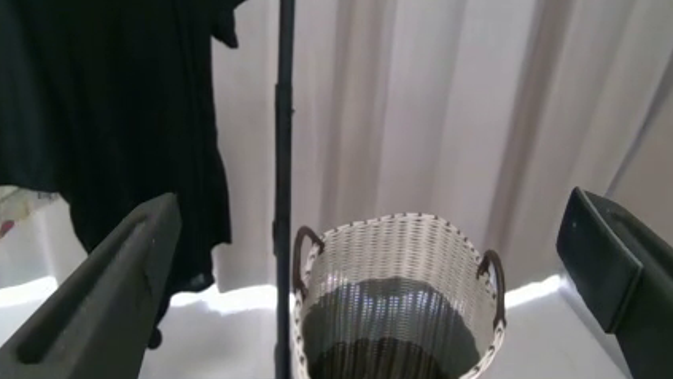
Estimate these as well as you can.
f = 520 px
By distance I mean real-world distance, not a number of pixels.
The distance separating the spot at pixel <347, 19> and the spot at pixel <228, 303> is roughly 0.77 m.
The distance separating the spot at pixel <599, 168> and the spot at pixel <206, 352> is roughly 1.18 m.
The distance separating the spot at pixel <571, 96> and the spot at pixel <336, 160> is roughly 0.63 m.
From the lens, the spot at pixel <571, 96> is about 1.33 m away.
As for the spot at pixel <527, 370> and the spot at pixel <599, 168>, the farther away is the spot at pixel <599, 168>.
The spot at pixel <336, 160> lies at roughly 1.26 m from the camera.
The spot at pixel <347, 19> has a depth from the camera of 1.11 m.
